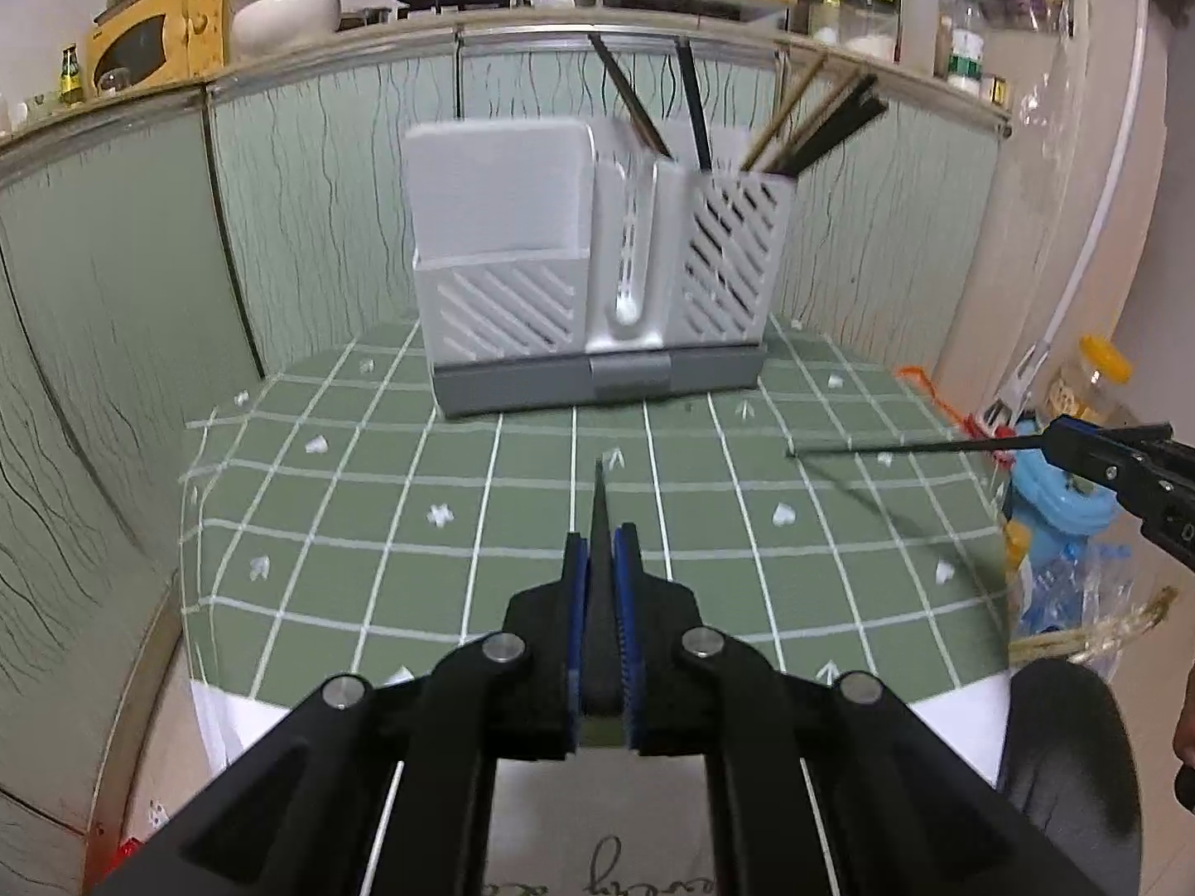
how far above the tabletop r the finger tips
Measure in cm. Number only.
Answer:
10.2
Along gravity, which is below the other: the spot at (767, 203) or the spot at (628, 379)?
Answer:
spot at (628, 379)
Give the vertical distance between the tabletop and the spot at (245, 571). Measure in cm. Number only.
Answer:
0.0
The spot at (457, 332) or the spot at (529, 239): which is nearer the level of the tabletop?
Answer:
spot at (457, 332)
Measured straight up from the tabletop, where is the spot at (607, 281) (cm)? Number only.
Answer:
8.7
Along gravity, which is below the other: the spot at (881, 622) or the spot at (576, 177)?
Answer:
spot at (881, 622)
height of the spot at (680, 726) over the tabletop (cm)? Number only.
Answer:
13.8
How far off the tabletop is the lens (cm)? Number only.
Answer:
21.2
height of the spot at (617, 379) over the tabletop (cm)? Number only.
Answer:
2.7
